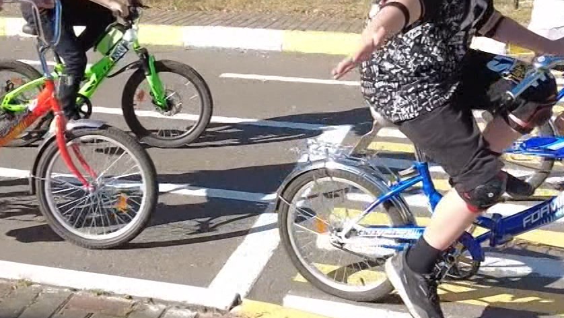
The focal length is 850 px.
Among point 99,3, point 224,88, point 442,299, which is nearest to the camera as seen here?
point 442,299

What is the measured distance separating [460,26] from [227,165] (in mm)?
2852

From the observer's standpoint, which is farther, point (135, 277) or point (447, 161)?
point (135, 277)

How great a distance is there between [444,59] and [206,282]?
1.59 meters

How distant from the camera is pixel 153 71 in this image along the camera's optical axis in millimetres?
6102

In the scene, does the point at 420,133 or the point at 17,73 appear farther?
the point at 17,73

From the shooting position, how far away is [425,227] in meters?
3.67

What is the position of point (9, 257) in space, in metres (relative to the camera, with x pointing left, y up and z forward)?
(1.38, -0.50, 4.31)

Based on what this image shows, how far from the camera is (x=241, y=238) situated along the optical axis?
15.1 ft

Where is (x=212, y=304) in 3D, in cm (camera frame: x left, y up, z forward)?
(30, -62, 368)

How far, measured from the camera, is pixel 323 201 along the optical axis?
12.6ft

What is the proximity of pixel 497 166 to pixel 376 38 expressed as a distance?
0.75m

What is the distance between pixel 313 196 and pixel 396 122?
0.64 m

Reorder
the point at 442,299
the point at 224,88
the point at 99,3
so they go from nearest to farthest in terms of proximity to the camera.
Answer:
the point at 442,299 → the point at 99,3 → the point at 224,88

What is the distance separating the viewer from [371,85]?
339 cm

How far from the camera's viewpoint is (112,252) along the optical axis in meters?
4.39

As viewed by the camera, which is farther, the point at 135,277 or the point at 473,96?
the point at 135,277

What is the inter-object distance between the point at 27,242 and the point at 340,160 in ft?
6.08

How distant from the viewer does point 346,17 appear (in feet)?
38.9

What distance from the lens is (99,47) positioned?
233 inches

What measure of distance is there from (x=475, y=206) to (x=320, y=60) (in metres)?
6.46

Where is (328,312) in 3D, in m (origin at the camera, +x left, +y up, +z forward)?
(-0.20, -0.68, 3.80)

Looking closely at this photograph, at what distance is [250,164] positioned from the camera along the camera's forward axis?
19.3ft
